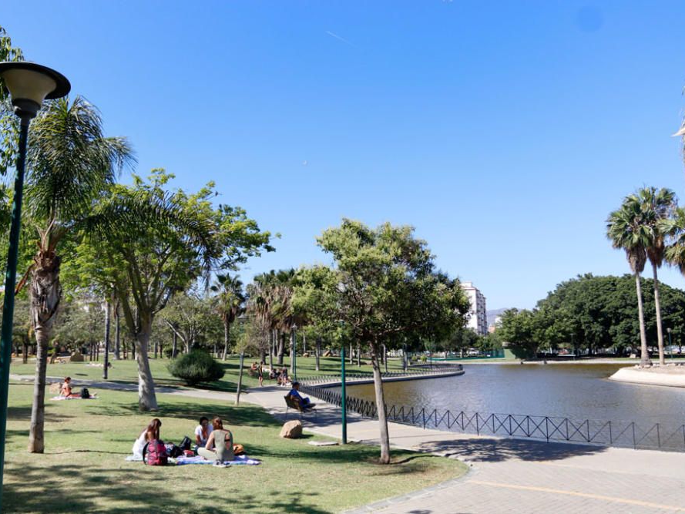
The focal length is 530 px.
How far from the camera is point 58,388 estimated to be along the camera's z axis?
78.4 feet

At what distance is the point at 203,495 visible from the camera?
9235 millimetres

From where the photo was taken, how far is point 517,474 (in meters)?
12.1

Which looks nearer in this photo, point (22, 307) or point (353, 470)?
point (353, 470)

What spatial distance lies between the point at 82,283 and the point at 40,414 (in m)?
9.32

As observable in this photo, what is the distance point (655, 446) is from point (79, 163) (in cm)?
1993

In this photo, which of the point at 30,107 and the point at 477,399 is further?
the point at 477,399

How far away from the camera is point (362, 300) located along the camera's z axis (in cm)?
1387

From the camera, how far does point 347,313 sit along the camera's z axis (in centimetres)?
1413

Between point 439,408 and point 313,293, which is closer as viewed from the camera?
point 313,293

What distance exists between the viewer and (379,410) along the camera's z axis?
13965 millimetres

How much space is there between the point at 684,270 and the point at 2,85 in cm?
5597

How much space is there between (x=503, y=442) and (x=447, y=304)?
5903 millimetres

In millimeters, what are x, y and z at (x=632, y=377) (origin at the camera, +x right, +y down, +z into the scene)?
(25584, 10673, 47450)

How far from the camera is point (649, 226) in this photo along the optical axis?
53.0m

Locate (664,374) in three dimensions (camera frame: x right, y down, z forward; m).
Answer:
(26.81, 9.77, 44.92)

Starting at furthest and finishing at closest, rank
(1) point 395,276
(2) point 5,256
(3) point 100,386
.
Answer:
(3) point 100,386 > (2) point 5,256 > (1) point 395,276

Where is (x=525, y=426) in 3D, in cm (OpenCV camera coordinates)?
(802, 743, 2342)

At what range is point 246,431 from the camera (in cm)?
1794

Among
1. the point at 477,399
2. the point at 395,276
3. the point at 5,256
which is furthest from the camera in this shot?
the point at 477,399

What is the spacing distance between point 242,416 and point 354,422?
4601 mm

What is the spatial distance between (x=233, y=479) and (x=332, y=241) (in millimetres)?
6246

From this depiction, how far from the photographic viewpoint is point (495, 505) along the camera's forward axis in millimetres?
9515
